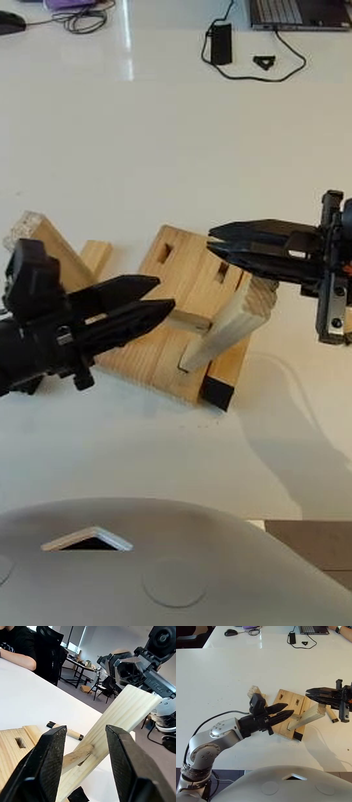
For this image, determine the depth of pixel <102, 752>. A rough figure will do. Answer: 13 cm
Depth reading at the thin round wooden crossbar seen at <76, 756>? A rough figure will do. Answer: 11 cm
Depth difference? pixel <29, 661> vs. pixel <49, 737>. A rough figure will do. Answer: 69 cm
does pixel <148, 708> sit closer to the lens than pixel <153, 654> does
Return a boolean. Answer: true
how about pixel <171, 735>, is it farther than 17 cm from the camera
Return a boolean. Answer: true
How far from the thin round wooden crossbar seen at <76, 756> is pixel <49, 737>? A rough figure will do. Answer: 5 cm
